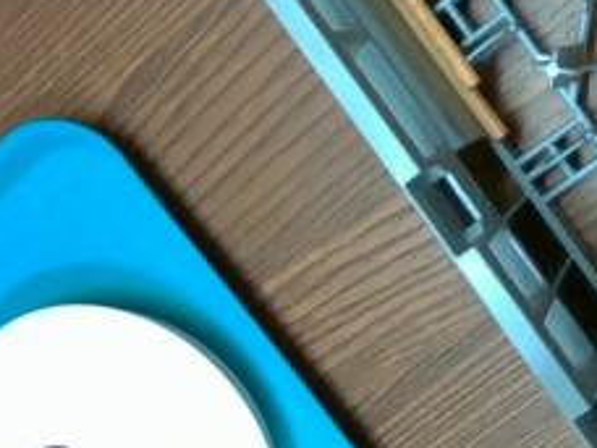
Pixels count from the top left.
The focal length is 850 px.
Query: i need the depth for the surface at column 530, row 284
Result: 282 mm.
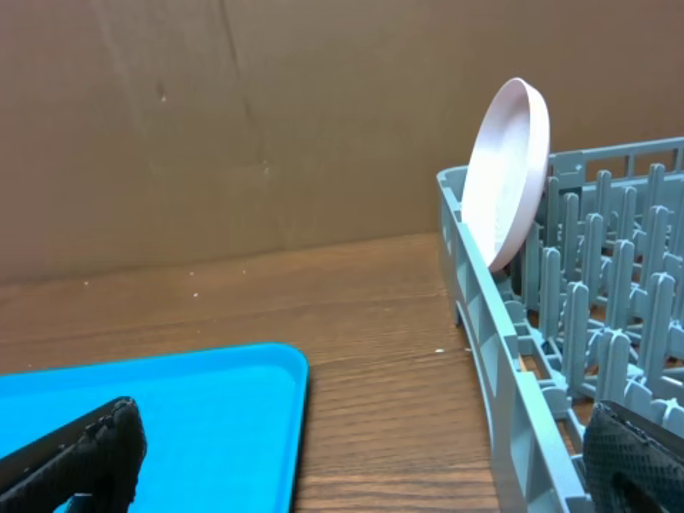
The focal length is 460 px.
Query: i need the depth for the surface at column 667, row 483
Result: 68 mm.
